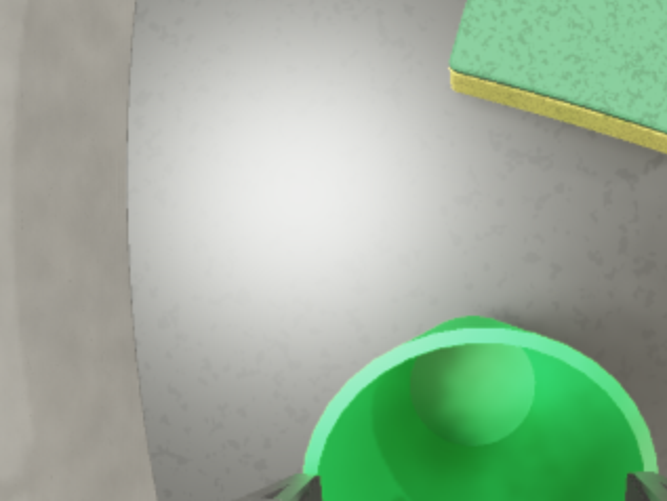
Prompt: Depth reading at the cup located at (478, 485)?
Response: 18.9 centimetres

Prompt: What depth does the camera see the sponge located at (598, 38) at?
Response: 18.0 centimetres

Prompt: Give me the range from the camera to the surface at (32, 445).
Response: 61.3 centimetres

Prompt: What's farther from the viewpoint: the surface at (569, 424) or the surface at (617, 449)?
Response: The surface at (569, 424)

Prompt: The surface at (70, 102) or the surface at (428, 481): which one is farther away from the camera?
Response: The surface at (70, 102)

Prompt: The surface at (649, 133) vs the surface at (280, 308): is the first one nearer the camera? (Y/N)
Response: Y

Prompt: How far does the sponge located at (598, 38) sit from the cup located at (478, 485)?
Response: 16.0 centimetres

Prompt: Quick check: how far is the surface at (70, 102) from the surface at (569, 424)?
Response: 74.0 centimetres

